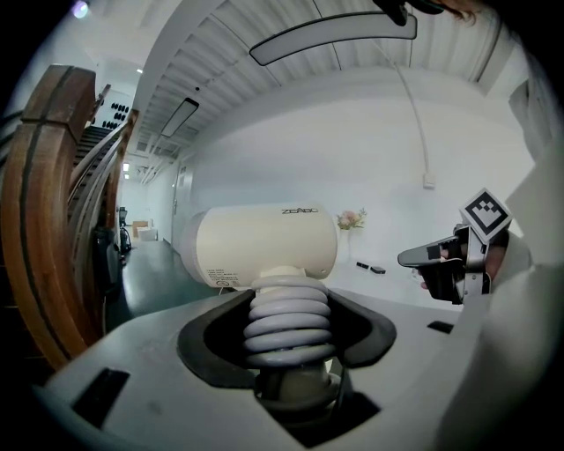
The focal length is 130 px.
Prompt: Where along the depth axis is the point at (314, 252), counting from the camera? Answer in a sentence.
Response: Relative to the camera, the point at (314, 252) sits at a depth of 3.5 inches.

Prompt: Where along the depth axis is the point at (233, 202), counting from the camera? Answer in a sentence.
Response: Relative to the camera, the point at (233, 202) sits at a depth of 55.8 inches.

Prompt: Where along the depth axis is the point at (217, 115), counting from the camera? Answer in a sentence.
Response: Relative to the camera, the point at (217, 115) sits at a depth of 65.7 inches.

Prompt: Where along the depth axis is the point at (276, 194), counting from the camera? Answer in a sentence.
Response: Relative to the camera, the point at (276, 194) sits at a depth of 44.9 inches.

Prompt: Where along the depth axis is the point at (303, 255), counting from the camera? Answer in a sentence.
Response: Relative to the camera, the point at (303, 255) sits at a depth of 3.4 inches.

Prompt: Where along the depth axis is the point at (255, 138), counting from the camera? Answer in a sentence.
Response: Relative to the camera, the point at (255, 138) sits at a depth of 50.3 inches.

